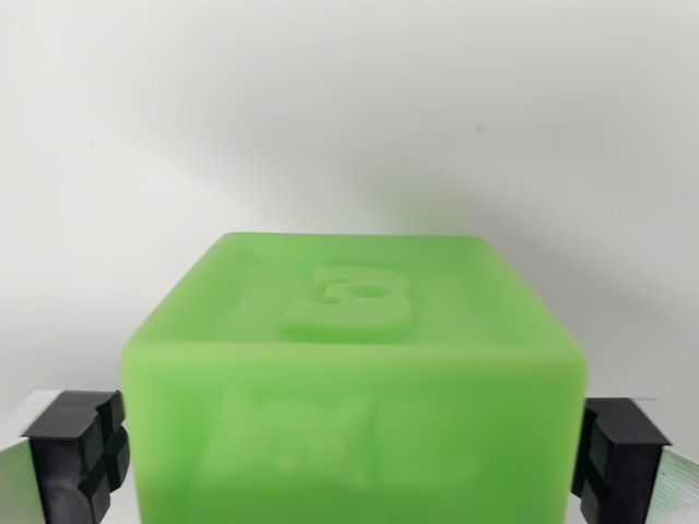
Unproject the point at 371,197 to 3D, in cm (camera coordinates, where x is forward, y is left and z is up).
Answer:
(10.7, -0.3, 1.3)

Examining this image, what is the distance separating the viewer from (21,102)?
103mm

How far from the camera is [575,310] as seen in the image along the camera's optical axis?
0.11 m

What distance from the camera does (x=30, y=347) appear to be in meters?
0.12

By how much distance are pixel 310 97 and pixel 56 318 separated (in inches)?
2.72

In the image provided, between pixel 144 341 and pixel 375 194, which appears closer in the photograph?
pixel 144 341

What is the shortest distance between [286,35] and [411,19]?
0.073ft

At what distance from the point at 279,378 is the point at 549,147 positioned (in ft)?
0.22

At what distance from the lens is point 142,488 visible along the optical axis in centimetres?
7.2

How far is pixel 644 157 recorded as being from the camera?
4.11 inches

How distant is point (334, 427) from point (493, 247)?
54 millimetres

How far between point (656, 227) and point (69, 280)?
117mm

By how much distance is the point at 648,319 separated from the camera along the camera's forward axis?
0.371 feet

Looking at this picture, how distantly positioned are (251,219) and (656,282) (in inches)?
3.20

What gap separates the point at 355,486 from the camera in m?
0.07

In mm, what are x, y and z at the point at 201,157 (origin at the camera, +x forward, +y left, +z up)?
(105, 30, 20)

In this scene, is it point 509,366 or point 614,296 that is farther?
point 614,296

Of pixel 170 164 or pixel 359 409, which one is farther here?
pixel 170 164

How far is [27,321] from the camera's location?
11.5cm

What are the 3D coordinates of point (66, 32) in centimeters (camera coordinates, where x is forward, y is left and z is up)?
(10.0, 5.2, 4.2)

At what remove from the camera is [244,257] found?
0.323 feet
